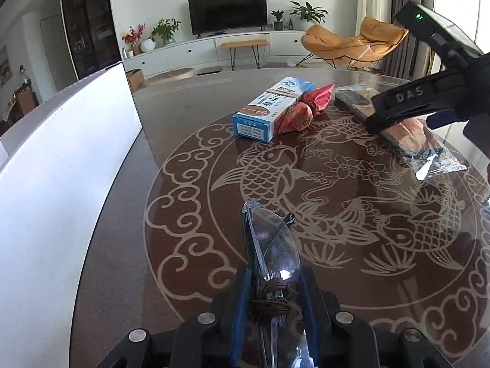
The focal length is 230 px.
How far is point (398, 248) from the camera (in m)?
0.138
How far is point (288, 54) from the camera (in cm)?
212.8
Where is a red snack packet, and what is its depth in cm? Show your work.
Location: (297, 118)
Endpoints: (283, 115), (308, 125)
Size in pixels = sqrt((308 - 283)**2 + (125 - 115)**2) = 27 px
Physical size ~ 2.6 cm
Distance = focal length * physical size / size in pixels = 230 * 2.6 / 27 = 22.1 cm
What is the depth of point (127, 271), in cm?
13.1
